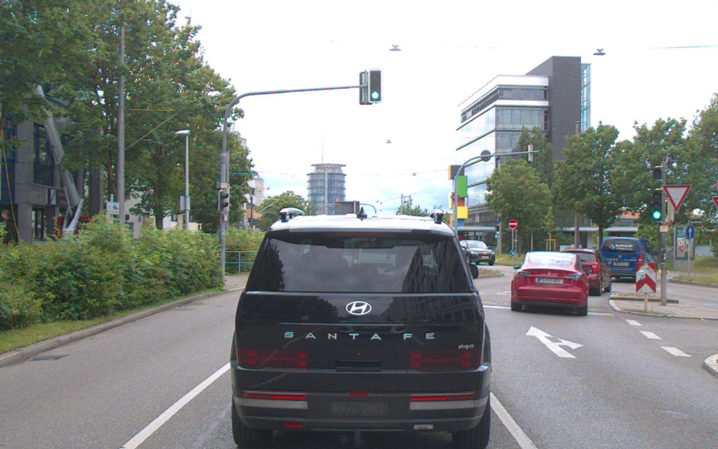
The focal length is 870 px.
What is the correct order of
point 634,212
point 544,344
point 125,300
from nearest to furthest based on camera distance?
point 544,344
point 125,300
point 634,212

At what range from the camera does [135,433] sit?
23.4 feet

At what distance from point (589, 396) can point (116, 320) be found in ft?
34.7

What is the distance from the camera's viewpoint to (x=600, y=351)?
494 inches

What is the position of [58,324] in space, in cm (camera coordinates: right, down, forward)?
(-519, 164, 1507)

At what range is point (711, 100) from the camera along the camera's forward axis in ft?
196

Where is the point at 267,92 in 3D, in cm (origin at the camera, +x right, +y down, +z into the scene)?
(-286, -394, 2725)

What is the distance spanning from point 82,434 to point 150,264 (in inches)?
464

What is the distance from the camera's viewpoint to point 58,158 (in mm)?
40064

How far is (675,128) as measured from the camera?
2268 inches

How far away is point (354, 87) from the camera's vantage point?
26.7 meters

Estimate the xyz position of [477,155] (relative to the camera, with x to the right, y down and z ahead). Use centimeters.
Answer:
(637, -350, 4634)

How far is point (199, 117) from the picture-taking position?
163 ft

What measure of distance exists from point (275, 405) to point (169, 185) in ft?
148

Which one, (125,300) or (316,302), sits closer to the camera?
(316,302)

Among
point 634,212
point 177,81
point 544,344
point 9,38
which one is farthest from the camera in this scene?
point 634,212

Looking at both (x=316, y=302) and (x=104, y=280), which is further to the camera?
(x=104, y=280)

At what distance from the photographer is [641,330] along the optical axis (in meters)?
16.9

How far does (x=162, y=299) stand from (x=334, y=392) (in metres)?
15.6

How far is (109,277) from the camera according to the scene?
1661 centimetres

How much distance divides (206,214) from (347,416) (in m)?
71.0

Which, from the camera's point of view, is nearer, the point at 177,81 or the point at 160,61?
the point at 160,61

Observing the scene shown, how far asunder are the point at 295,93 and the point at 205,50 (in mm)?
24194
